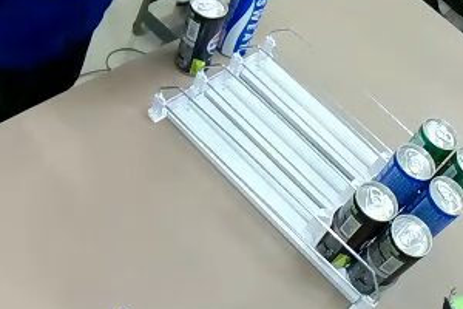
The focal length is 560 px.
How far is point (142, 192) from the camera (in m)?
0.668
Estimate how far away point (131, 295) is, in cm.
59.0
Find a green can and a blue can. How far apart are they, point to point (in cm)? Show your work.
Green can: at (437, 135), depth: about 66.8 cm
Blue can: at (409, 169), depth: about 62.2 cm
Gap in the image plane: about 6.5 cm
Depth gap = 66.8 - 62.2 = 4.6 cm
Straight-line distance = sqrt(gap in the image plane^2 + depth gap^2) = sqrt(6.5^2 + 4.6^2) = 8.0 cm
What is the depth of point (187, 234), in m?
0.654
